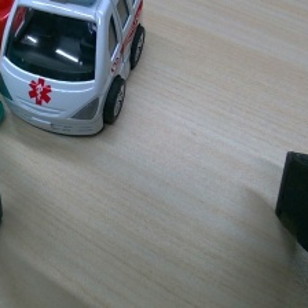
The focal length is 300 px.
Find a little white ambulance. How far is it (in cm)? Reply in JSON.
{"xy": [70, 54], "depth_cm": 9.4}
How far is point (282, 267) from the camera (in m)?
0.090
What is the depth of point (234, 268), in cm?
9.0
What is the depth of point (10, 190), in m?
0.103
